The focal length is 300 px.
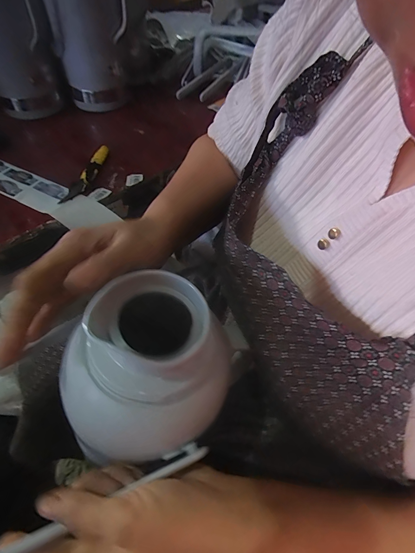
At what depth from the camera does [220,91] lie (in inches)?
28.53

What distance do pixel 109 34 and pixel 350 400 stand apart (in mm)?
785

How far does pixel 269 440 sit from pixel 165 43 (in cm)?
108.4

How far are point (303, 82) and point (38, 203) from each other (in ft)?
1.447

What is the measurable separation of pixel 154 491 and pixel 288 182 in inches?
9.25

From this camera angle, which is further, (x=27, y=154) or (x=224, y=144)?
(x=27, y=154)

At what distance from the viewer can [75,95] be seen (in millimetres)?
677

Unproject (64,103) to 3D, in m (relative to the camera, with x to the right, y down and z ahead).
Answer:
(-0.323, -0.392, 0.686)

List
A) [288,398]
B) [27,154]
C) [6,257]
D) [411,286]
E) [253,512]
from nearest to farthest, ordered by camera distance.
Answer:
[411,286], [253,512], [288,398], [6,257], [27,154]

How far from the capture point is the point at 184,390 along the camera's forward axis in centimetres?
18.4

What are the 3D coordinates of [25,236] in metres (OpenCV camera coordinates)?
(-0.273, -0.059, 0.455)

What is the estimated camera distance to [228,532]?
0.187 metres

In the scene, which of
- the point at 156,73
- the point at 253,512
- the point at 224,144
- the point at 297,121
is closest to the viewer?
the point at 253,512

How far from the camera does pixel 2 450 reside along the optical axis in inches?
24.81

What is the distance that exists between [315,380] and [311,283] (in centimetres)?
7.1

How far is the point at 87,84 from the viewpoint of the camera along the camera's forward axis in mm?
759

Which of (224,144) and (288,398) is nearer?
(288,398)

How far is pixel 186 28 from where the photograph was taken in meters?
0.998

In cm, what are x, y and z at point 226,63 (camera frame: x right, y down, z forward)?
(4.7, -51.8, 73.8)

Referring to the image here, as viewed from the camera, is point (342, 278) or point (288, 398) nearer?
point (342, 278)

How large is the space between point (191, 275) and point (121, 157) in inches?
10.96

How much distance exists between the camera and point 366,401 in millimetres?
196

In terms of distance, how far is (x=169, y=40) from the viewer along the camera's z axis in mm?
935
